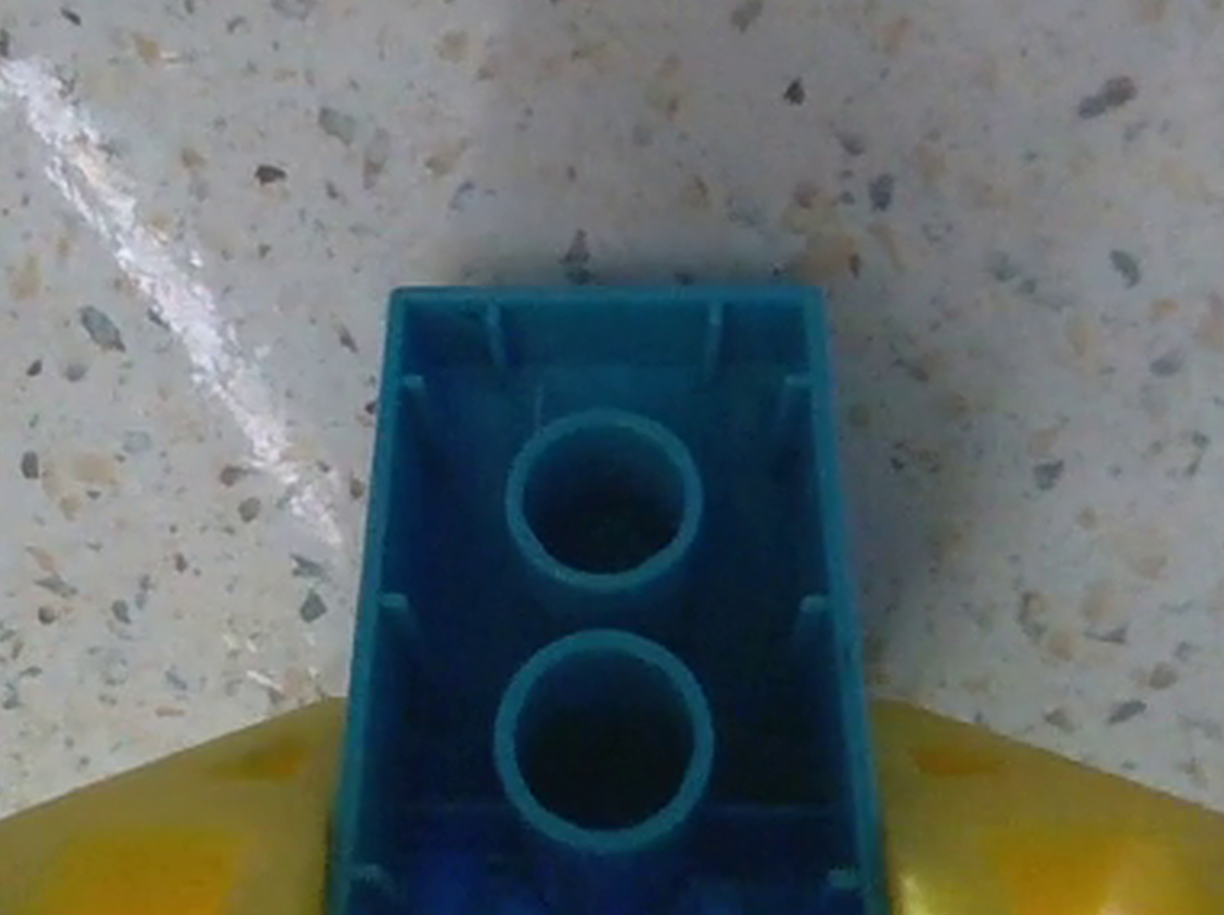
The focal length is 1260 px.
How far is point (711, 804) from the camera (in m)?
0.080
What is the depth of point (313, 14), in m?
0.099
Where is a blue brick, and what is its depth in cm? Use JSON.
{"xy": [663, 444], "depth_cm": 8.3}
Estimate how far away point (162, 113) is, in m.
0.102
